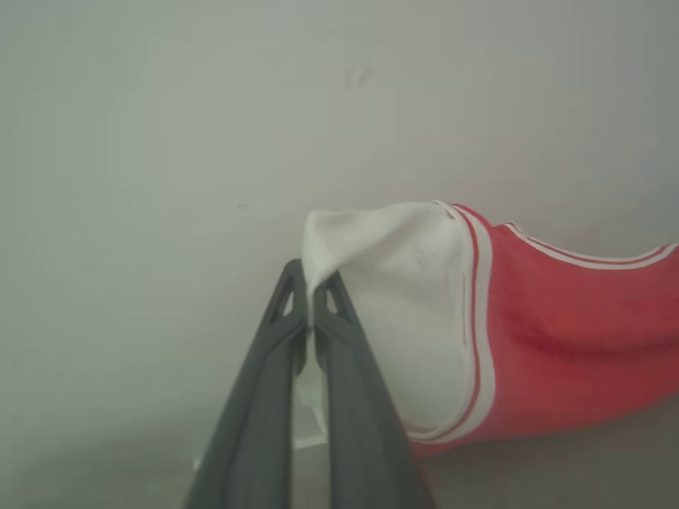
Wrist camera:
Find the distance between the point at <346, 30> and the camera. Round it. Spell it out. twenty-five centimetres
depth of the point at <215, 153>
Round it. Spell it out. twenty-eight centimetres
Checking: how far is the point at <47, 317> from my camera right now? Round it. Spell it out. thirty-two centimetres
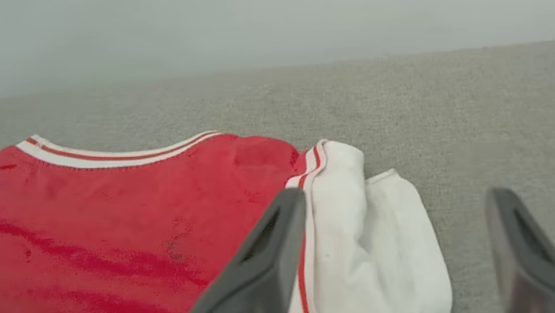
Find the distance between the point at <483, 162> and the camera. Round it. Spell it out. twenty-six centimetres
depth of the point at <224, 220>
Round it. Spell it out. twenty-six centimetres
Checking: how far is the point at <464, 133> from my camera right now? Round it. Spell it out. twenty-eight centimetres
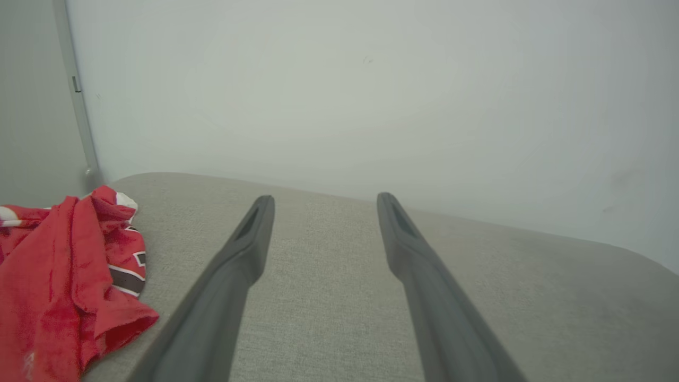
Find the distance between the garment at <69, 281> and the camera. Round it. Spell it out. twenty centimetres
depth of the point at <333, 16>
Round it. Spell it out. fifty-two centimetres
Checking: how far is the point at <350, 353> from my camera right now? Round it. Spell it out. twenty-two centimetres
